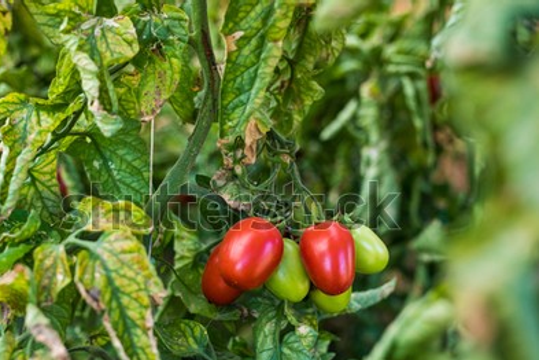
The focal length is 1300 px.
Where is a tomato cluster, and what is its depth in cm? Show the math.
Position in the image: (292, 263)
Endpoints: (205, 267), (388, 257)
Apparent size = √((388 - 205)² + (267 - 257)²) = 183 px
Physical size ≈ 16.6 cm
Distance = focal length · physical size / apparent size = 1300 · 16.6 / 183 = 117.9 cm
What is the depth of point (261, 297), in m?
1.246
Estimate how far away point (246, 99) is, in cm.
106.5
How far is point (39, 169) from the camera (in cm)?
114.8
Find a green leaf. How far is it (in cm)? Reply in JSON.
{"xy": [125, 304], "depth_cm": 100.1}
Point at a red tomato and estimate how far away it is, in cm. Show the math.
Position in the image: (329, 257)
Endpoints: (321, 224), (338, 293)
Apparent size = √((338 - 321)² + (293 - 224)²) = 71 px
Physical size ≈ 6.3 cm
Distance = focal length · physical size / apparent size = 1300 · 6.3 / 71 = 115.4 cm
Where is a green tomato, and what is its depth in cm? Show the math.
Position in the image: (290, 275)
Endpoints: (288, 300), (291, 241)
Apparent size = √((291 - 288)² + (300 - 241)²) = 59 px
Physical size ≈ 5.4 cm
Distance = focal length · physical size / apparent size = 1300 · 5.4 / 59 = 119.0 cm
